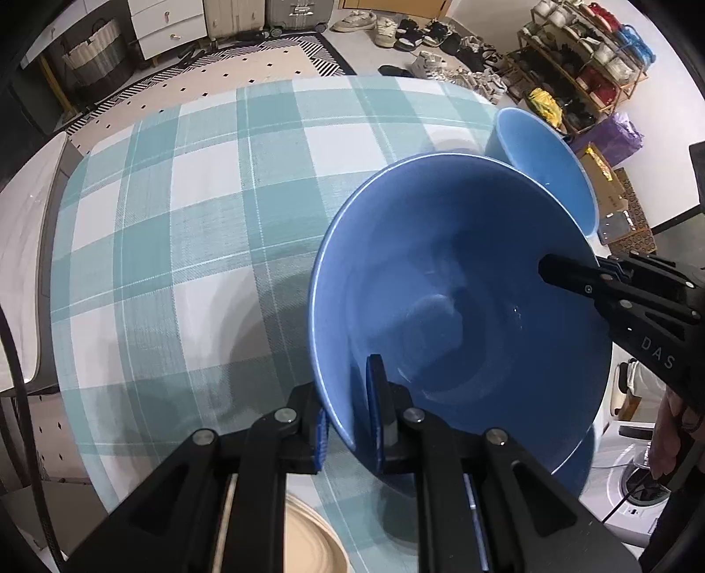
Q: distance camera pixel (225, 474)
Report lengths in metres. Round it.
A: Its depth is about 0.06 m.
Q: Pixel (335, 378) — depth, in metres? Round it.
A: Its depth is about 0.10 m.
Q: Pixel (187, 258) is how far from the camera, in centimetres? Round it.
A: Pixel (187, 258) sits about 21 cm away.
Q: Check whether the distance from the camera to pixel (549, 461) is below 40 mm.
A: no
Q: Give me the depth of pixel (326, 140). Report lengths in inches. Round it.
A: Around 10 in.
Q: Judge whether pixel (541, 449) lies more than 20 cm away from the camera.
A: no
